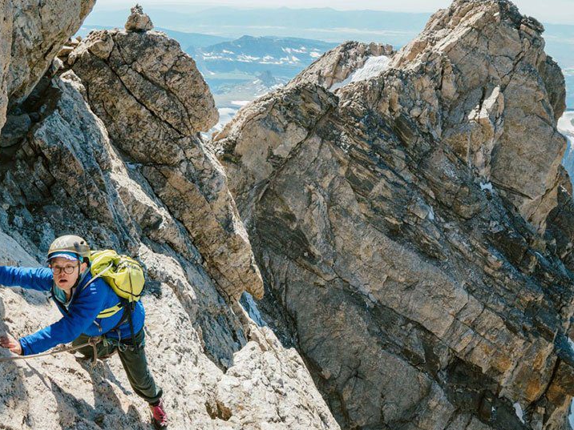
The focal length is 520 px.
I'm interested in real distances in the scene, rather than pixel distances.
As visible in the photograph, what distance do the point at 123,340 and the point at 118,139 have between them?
12611 mm

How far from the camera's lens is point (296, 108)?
37201 mm

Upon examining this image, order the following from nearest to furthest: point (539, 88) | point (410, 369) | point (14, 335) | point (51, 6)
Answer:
point (14, 335) < point (51, 6) < point (410, 369) < point (539, 88)

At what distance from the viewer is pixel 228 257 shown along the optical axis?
22.1 meters

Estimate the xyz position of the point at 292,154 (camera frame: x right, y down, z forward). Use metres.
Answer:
(0.37, -4.31, 37.10)

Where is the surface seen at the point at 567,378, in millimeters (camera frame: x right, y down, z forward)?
(21140, 12306, 39158)

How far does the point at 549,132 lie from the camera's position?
148ft

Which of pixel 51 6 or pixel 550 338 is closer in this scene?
pixel 51 6

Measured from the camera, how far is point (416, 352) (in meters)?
35.6

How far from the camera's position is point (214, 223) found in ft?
70.7

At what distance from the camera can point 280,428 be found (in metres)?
13.5

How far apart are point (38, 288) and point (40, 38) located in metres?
7.98

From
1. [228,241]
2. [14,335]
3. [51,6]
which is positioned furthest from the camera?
[228,241]

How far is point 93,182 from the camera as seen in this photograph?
48.3 ft

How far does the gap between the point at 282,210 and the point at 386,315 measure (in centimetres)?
1032

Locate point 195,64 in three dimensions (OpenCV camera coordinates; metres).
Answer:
(-3.84, -6.31, 21.64)

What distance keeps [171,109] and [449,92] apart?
101 ft

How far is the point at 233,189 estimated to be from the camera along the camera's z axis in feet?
118

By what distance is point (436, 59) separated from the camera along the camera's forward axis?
45.1 m

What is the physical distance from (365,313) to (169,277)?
73.4 feet

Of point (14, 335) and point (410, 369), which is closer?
point (14, 335)

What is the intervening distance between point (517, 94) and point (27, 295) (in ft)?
146

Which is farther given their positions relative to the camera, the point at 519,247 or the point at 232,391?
the point at 519,247
